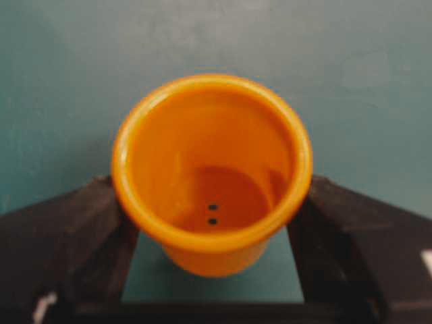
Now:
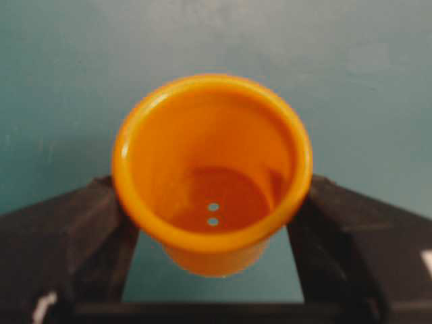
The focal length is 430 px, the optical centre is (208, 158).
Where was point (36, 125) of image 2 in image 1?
out of view
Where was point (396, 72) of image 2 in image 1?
[396, 73]
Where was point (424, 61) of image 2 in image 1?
[426, 57]
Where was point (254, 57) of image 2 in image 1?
[231, 68]
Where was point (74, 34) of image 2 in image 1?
[24, 58]
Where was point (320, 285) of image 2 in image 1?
on the gripper
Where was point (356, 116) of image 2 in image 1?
[353, 128]
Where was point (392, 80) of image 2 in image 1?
[392, 83]
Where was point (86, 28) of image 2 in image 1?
[37, 50]
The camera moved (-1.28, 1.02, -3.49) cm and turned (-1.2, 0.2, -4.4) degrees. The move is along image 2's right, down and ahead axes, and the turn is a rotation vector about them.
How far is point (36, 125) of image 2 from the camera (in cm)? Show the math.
Same point in image 1: out of view, so can't triangulate
Estimated depth ≈ 23.7 cm
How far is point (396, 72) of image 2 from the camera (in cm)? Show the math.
Same point in image 1: (396, 73)
Lens distortion: small
With the camera's turn undone = (396, 73) rotated by (1.2, -0.2, 4.4) degrees = (401, 78)
Shift in y = 78 - 72 = 6 px, too small to triangulate
Estimated depth ≈ 25.1 cm
